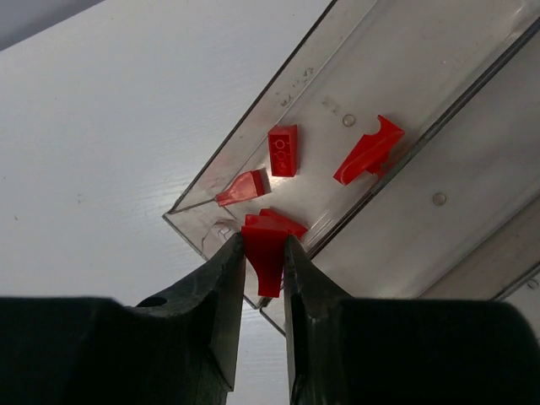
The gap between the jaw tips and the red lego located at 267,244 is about 0.8 centimeters.
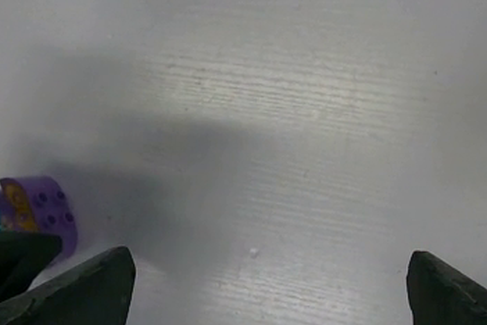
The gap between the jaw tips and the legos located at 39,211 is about 25.5 centimeters.
